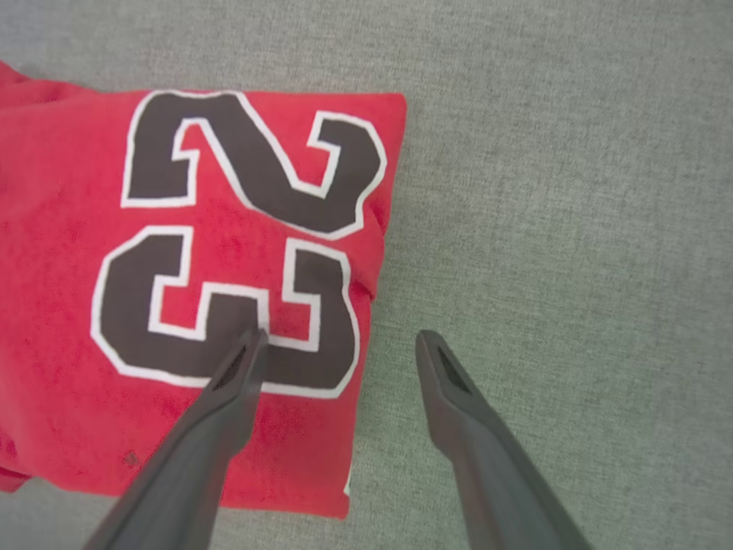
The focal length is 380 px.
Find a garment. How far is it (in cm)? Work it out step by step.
Position in the image: (90, 226)
Edge pixels: (94, 492), (128, 92)
Size in the image = sqrt((128 - 94)**2 + (492 - 92)**2) = 401 px
Real size ~ 12.3 cm
Depth = focal length * real size / size in the image = 380 * 12.3 / 401 = 11.7 cm
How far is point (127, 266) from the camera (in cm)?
10.5
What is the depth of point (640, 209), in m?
0.132
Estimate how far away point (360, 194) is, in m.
0.108
